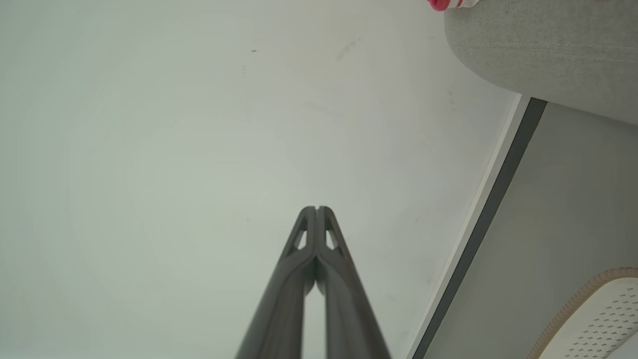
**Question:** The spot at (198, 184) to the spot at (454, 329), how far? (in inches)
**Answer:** 32.2 in

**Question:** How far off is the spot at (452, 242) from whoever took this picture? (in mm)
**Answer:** Looks like 683 mm.

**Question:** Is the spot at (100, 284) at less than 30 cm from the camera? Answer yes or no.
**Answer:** no

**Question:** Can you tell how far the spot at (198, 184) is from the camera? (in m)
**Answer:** Roughly 0.588 m.

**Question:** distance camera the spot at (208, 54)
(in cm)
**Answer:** Depth: 48.7 cm.

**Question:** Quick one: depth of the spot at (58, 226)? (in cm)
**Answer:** Maybe 60.7 cm.

